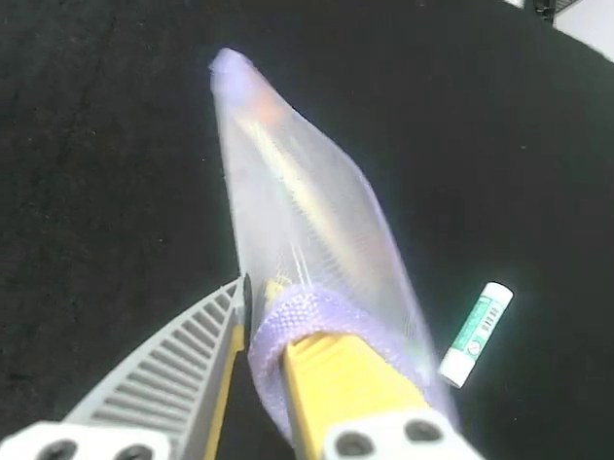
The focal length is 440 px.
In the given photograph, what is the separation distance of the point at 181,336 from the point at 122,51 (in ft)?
0.836

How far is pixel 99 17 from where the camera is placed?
29.0 centimetres

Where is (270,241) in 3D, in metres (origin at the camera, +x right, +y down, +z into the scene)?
(-0.013, 0.004, 0.155)

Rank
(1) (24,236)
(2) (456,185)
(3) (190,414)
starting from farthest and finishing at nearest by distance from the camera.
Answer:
(2) (456,185), (1) (24,236), (3) (190,414)

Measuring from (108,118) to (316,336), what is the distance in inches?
9.48

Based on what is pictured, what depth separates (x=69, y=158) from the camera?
0.274m

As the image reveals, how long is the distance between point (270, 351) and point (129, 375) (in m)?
0.033

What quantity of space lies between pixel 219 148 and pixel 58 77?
0.356ft

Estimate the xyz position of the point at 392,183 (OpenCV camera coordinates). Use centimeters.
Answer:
(6.6, -3.6, 34.3)

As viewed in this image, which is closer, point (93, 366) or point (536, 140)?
point (93, 366)

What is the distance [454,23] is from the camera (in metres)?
0.377

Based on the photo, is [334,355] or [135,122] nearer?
[334,355]

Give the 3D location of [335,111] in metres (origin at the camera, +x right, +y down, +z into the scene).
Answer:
(0.021, -0.090, 0.335)

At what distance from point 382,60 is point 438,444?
32.9cm

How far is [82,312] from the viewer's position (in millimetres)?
267

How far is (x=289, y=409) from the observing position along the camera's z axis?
0.099m

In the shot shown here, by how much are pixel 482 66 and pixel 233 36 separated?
0.697ft

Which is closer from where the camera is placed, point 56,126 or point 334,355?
point 334,355

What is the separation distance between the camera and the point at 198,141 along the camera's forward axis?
0.300 metres

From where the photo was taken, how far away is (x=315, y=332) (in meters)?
0.109

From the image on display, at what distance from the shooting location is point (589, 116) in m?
0.408

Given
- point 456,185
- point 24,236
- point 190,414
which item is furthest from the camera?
point 456,185

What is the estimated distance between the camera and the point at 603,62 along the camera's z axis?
42.1 centimetres
